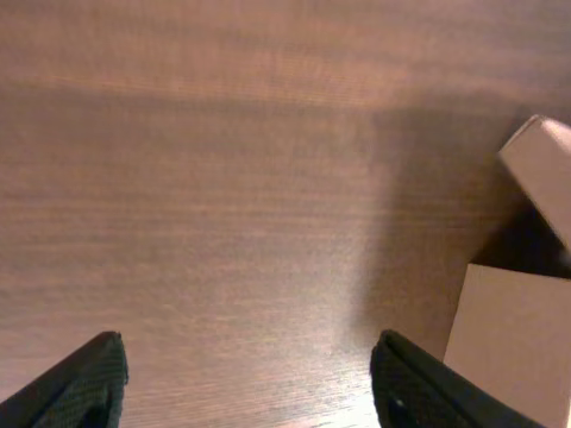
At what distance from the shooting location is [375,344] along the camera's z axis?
0.32m

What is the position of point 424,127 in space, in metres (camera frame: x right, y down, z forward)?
(0.117, -0.073, 0.337)

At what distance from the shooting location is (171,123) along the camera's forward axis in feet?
0.88

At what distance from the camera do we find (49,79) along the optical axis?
244 millimetres

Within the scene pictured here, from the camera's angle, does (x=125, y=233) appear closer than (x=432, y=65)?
Yes

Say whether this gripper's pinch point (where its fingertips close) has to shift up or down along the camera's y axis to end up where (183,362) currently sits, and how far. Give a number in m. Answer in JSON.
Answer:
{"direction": "down", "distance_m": 0.072}

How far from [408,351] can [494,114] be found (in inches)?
13.57

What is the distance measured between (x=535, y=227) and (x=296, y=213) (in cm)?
23.7

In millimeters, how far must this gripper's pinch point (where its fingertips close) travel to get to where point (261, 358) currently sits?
208

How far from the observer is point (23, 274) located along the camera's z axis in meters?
0.24

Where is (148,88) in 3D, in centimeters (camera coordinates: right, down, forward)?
(-9.7, -8.8, 26.4)

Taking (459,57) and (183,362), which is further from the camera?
(459,57)

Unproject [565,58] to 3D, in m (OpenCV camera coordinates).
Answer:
(0.268, -0.149, 0.390)

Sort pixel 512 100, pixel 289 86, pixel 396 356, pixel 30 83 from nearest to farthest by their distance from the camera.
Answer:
pixel 396 356
pixel 30 83
pixel 289 86
pixel 512 100

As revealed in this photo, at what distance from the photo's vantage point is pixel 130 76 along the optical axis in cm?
26.0

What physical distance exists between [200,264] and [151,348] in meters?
0.07

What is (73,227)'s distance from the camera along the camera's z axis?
24.7 cm

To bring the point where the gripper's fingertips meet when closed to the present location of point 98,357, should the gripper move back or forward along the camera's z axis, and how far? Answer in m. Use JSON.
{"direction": "back", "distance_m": 0.019}

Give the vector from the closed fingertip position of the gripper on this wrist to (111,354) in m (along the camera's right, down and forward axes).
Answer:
(-0.031, -0.002, -0.011)

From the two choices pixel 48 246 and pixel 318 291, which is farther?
pixel 318 291

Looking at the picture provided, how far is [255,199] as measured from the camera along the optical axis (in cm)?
28.8

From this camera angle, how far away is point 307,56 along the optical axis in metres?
0.30

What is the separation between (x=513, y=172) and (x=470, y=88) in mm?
83

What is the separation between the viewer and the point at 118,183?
25.7cm

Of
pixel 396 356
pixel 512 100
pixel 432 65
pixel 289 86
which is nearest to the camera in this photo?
pixel 396 356

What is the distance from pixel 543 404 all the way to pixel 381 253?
0.15 m

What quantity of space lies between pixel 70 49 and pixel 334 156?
204mm
